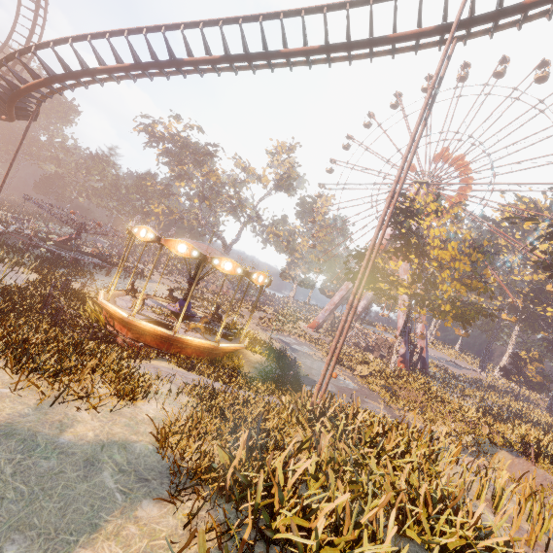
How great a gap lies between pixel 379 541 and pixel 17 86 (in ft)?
77.7

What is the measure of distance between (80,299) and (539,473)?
1011 inches

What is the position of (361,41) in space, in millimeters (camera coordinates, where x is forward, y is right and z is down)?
(12226, 3423, -9479)

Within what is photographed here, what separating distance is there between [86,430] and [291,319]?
41.3 m

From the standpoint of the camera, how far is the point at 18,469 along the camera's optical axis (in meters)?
4.43

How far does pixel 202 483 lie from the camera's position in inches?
214

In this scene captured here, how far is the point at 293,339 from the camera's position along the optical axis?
118ft

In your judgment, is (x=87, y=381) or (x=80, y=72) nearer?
(x=87, y=381)

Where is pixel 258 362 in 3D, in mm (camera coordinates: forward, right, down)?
(16112, -919, 4385)

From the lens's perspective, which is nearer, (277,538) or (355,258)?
(277,538)

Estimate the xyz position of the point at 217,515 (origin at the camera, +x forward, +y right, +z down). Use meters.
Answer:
(4.89, -0.90, 3.67)

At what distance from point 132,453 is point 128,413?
4.23ft

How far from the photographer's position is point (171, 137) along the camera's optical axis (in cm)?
5520

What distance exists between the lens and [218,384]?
1105 centimetres

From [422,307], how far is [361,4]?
2217 cm

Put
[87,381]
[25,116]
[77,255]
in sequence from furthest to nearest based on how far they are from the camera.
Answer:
[77,255] → [25,116] → [87,381]

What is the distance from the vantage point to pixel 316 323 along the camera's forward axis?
160ft

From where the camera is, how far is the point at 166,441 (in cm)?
595

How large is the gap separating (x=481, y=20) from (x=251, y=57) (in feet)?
29.5

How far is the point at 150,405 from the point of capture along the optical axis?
24.0 feet

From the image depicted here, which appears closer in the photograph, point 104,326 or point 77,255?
point 104,326

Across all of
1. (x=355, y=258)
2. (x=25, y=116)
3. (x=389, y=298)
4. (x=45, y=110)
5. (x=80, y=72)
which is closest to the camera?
(x=80, y=72)

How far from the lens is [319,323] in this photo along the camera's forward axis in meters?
48.5
